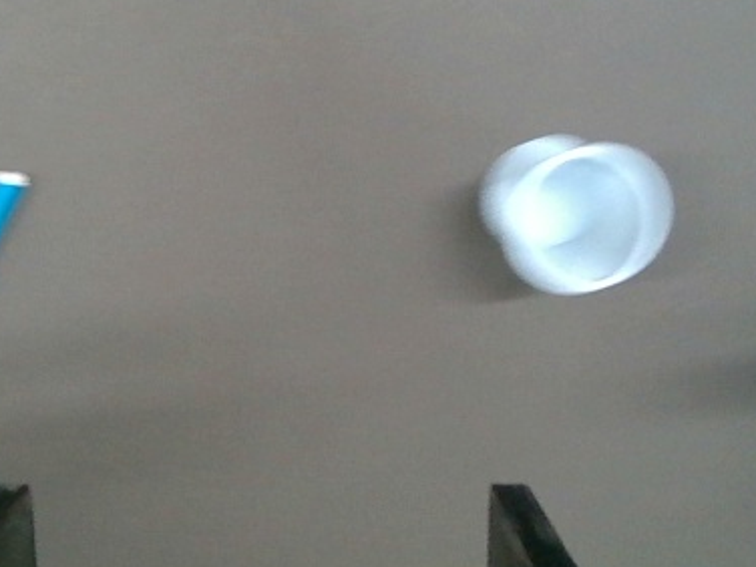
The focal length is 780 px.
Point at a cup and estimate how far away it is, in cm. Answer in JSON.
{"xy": [576, 210], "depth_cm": 55.2}
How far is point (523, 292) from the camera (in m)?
0.579
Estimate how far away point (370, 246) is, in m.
0.574
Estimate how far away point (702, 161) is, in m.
0.556
